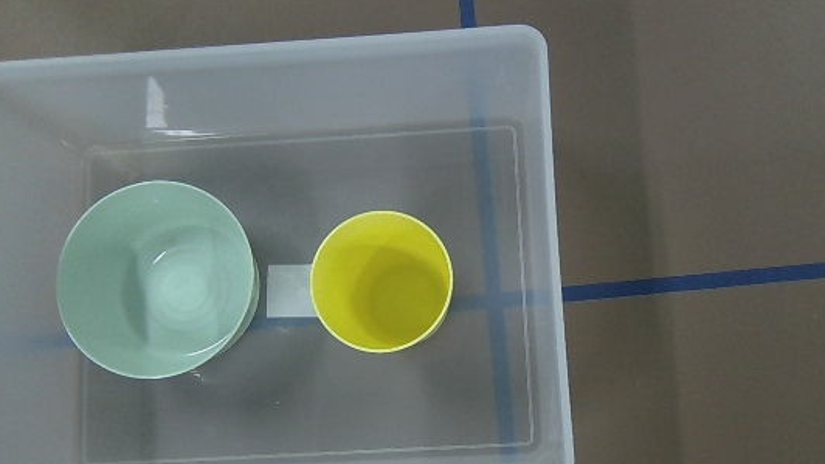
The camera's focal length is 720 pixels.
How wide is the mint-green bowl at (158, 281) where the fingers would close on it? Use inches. The mint-green bowl at (158, 281): about 4.6 in.
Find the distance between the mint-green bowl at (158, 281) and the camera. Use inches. It's about 18.9 in away.
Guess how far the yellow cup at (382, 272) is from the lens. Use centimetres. Roughly 46.8 cm from the viewpoint.
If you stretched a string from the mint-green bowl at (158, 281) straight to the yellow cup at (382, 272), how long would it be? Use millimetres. Somewhere around 150 mm.
